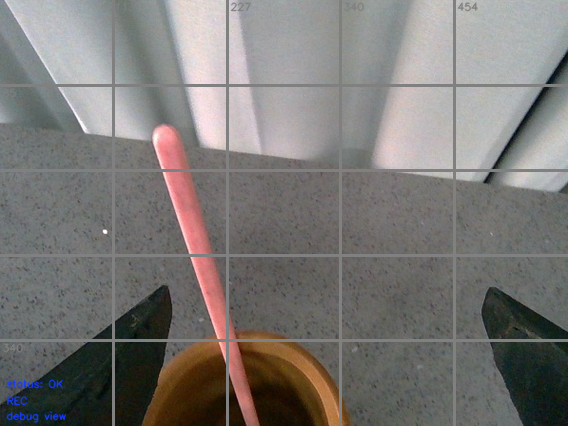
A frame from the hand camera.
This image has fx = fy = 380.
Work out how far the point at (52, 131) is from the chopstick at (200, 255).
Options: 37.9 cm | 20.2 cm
37.9 cm
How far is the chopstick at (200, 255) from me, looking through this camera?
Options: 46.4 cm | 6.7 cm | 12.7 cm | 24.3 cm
12.7 cm
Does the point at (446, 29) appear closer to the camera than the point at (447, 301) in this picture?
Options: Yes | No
Yes
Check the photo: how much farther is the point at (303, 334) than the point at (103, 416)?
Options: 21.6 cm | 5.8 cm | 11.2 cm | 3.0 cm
21.6 cm
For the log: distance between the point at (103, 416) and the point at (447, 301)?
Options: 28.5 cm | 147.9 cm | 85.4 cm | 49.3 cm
28.5 cm
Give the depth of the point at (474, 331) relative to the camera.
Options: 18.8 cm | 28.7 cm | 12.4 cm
28.7 cm
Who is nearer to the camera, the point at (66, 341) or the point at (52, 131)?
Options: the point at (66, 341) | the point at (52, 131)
the point at (66, 341)
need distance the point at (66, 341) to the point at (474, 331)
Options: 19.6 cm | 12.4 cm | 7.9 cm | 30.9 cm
30.9 cm
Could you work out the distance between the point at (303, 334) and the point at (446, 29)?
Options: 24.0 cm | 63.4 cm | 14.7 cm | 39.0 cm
24.0 cm
